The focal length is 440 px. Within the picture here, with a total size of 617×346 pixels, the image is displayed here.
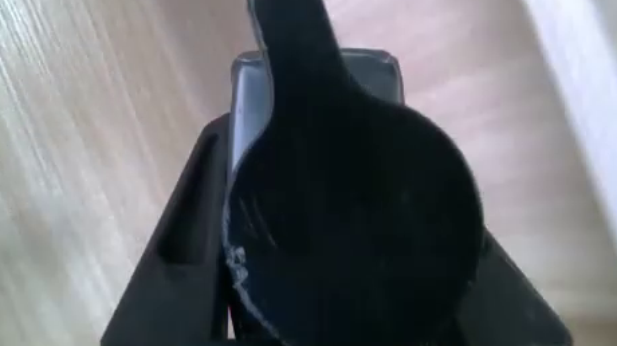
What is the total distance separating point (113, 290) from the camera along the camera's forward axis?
297mm

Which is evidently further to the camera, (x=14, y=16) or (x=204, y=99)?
(x=204, y=99)

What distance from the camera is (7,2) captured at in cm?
27.5

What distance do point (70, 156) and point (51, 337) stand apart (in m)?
0.119

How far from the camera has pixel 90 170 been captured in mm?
298

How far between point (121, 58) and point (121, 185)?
0.101 m

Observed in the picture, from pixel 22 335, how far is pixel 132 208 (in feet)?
0.346

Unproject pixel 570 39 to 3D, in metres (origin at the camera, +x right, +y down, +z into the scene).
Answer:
(0.127, -0.065, 0.223)

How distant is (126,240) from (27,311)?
76 mm

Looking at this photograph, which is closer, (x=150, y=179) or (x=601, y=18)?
(x=601, y=18)

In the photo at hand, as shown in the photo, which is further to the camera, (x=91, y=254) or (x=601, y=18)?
(x=91, y=254)

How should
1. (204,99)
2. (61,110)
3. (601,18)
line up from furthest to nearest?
(204,99)
(61,110)
(601,18)

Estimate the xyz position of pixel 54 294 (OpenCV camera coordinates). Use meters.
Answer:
(-0.165, 0.079, 0.271)

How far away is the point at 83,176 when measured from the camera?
0.294 meters

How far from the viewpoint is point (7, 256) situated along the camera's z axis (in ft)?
0.838

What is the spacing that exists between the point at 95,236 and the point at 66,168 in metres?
0.052

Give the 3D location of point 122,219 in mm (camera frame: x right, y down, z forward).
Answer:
(-136, 34, 310)

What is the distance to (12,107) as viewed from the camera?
268 millimetres

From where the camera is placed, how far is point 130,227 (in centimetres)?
31.3

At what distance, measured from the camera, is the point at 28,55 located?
0.917 feet

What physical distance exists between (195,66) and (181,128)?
61mm

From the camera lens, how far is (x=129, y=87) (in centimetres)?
32.8

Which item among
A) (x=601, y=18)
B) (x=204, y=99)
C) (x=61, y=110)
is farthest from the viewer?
(x=204, y=99)
